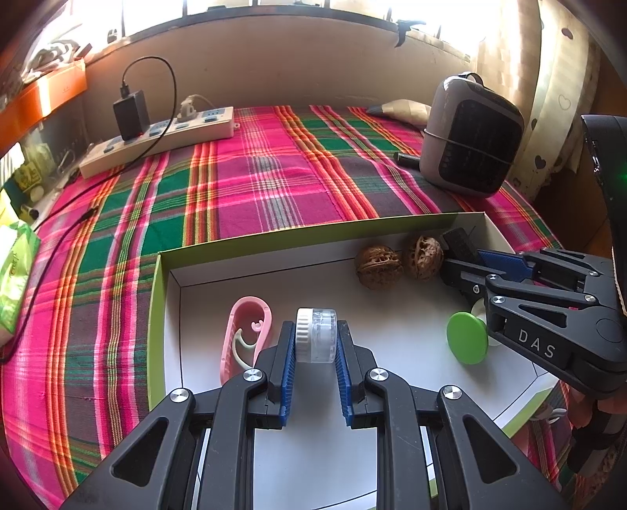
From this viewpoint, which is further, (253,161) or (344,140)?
(344,140)

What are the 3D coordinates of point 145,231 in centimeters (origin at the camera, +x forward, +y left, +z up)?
(16.4, 13.9, 2.9)

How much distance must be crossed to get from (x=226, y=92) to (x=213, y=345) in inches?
18.36

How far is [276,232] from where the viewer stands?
4.95 inches

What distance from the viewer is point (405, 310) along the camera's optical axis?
0.141 m

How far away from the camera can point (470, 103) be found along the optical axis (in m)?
0.151

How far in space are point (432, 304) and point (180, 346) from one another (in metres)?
0.157

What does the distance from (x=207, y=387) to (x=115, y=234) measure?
16.2cm

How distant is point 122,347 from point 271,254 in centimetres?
11.4

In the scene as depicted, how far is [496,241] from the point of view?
15.3 centimetres

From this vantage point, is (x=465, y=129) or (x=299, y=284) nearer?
(x=299, y=284)

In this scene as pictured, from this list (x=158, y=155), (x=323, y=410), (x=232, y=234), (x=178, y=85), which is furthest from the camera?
(x=178, y=85)

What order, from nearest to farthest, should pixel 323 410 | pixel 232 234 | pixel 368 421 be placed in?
pixel 368 421 → pixel 323 410 → pixel 232 234

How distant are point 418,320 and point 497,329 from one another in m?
0.056

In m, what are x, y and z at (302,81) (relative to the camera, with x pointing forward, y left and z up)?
(0.379, 0.022, 0.370)

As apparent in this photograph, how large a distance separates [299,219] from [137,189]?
0.185m

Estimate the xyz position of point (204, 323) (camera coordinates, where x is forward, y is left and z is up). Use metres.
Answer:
(0.125, 0.062, -0.033)

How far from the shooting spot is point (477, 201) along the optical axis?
236 mm

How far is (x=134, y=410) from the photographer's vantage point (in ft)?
0.293

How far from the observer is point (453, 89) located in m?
0.152

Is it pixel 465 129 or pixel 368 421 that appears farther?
pixel 465 129

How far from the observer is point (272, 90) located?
0.382m

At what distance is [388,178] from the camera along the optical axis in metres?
0.235
